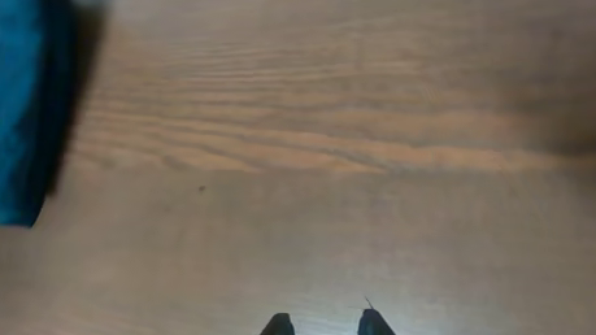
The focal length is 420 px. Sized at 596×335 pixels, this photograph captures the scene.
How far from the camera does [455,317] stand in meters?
0.263

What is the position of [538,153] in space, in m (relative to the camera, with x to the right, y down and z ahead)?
(0.157, -0.009, 0.266)

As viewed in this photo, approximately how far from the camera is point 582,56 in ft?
0.884

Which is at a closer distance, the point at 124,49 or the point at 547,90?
the point at 547,90

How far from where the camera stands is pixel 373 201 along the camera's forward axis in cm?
30.5

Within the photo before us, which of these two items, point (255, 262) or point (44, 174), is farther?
point (44, 174)

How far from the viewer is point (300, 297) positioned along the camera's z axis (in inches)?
12.20

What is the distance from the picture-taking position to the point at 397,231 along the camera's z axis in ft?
0.957

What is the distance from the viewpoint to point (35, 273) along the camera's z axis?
0.432 meters

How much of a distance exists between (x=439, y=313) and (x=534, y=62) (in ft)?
0.597

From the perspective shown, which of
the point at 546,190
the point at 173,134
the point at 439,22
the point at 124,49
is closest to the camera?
the point at 546,190

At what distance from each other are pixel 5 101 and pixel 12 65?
34mm

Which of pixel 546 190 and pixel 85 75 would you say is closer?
pixel 546 190

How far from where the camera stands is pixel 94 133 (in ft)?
1.459

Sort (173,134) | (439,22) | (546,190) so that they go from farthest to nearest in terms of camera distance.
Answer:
(173,134) > (439,22) > (546,190)

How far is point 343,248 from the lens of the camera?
1.002 ft

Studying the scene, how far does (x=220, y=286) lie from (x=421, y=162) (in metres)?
0.186

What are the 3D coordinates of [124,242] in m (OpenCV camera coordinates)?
(-0.159, 0.069, 0.394)

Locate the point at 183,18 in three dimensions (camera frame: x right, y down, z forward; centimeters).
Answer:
(-11.2, -14.6, 43.1)

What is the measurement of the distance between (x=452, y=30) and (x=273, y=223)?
0.657ft

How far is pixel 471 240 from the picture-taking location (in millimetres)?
270

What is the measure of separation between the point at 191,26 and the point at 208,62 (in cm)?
4.9

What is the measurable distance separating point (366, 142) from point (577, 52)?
15.3 centimetres
